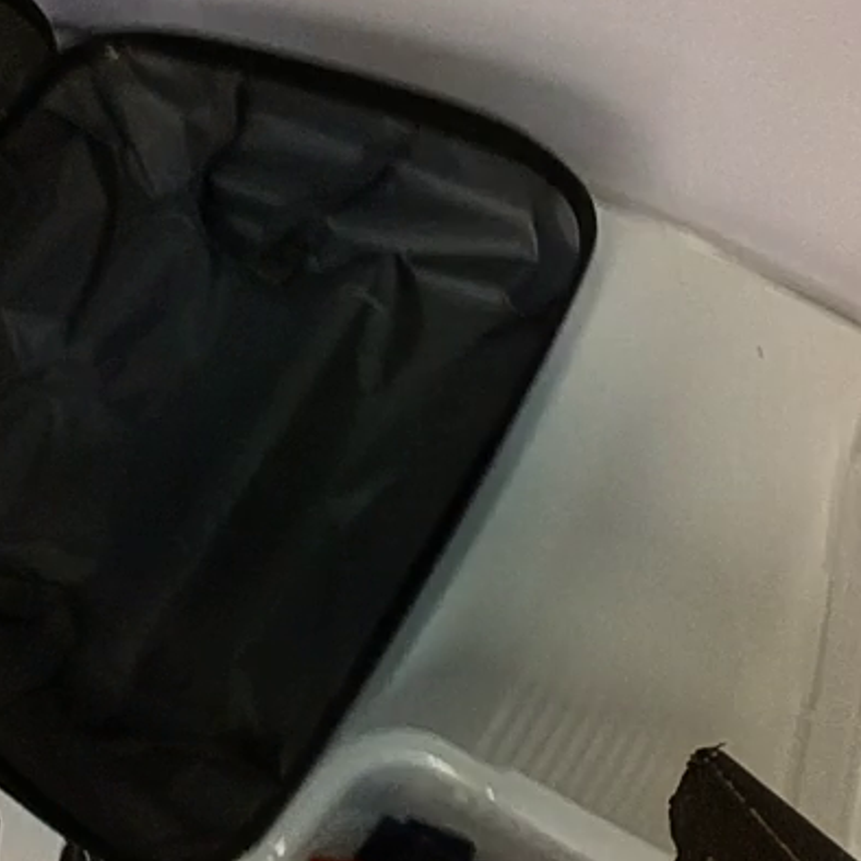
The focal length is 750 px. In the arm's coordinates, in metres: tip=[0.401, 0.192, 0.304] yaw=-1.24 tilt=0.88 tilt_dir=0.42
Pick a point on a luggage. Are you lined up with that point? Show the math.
Luggage: pixel (156, 387)
Spot straight below the gripper: (413, 767)
Error right in the image ~ -0.157 m
Error up in the image ~ 0.227 m
Image right, in the arm's axes = (cos(yaw), sin(yaw)) = (cos(-1.24), sin(-1.24)) = (0.325, -0.946)
Image up, in the arm's axes = (-sin(yaw), cos(yaw)) = (0.946, 0.325)
Move = error right * image right + error up * image up = -0.157 * (0.325, -0.946) + 0.227 * (0.946, 0.325) = (0.164, 0.222) m
Target = tip + move = (0.401, 0.192) + (0.164, 0.222) = (0.565, 0.414) m
Distance to move = sqrt(0.164**2 + 0.222**2) = 0.276 m
Lined up (within 0.02 m)? 0.276 >= 0.02, so no
